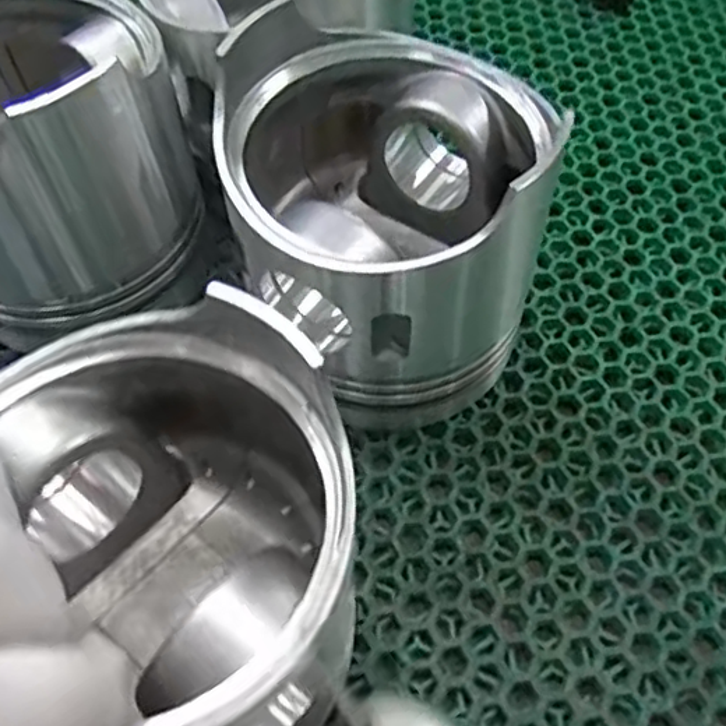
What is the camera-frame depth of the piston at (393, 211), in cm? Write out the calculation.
Edges: (393, 33), (393, 427)
True size across the view: about 13.6 cm
Apparent size = 427 - 33 = 394 px
Focal length: about 780 px
Depth = focal length * true size / apparent size = 780 * 13.6 / 394 = 26.9 cm
